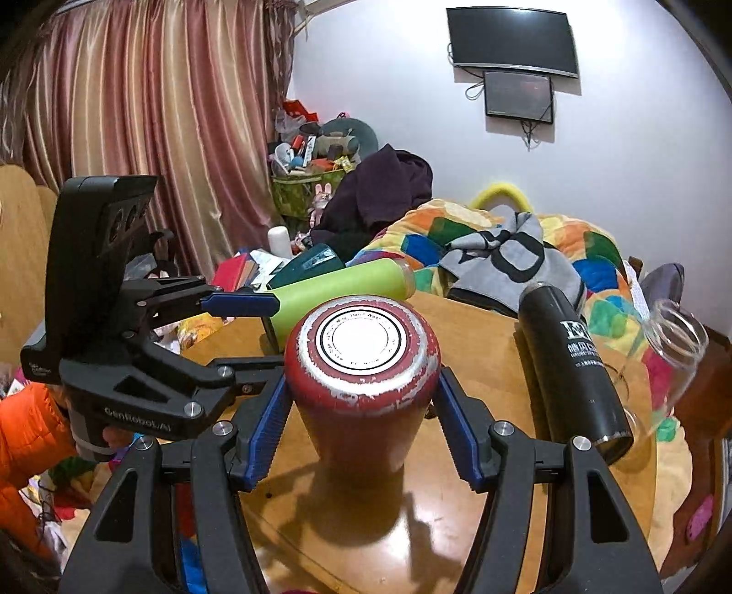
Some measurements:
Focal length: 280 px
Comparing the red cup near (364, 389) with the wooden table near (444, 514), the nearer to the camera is the red cup.
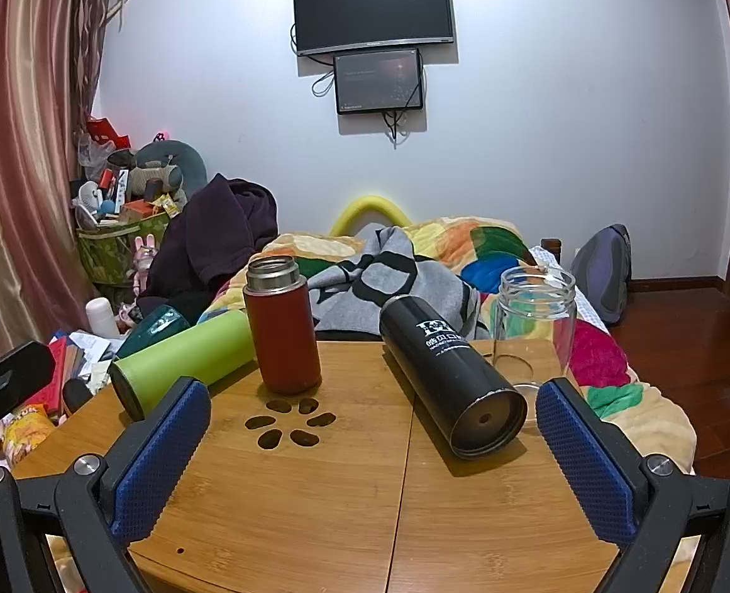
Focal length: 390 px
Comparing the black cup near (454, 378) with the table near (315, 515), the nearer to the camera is the table.
